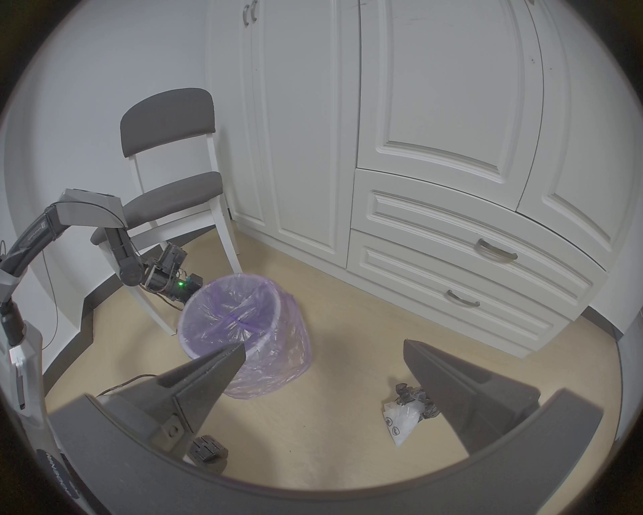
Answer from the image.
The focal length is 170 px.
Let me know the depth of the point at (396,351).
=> 47.8cm
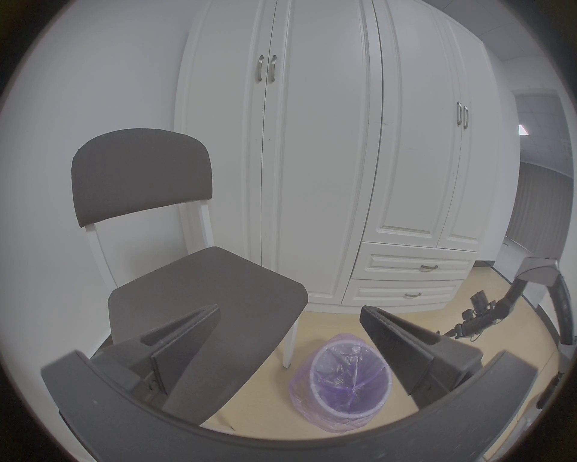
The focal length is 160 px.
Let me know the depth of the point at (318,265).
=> 64.7cm
